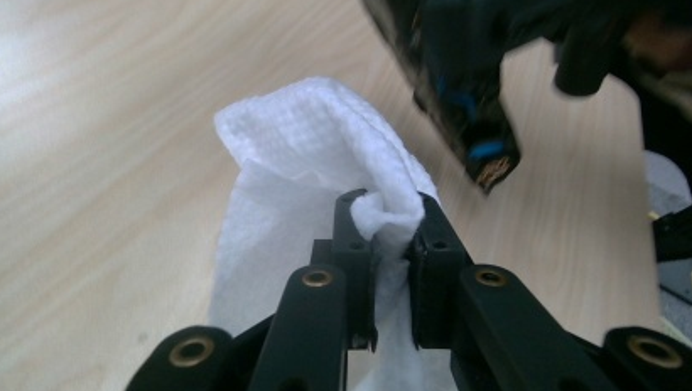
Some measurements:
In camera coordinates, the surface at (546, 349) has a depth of 2.0 inches.
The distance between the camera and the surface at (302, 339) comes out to 2.2 inches.
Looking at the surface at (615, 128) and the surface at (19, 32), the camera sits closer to the surface at (19, 32).
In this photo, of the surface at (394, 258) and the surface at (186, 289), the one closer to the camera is the surface at (394, 258).
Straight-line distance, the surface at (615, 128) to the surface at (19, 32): 17.4 inches.
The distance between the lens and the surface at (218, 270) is 6.3 inches.
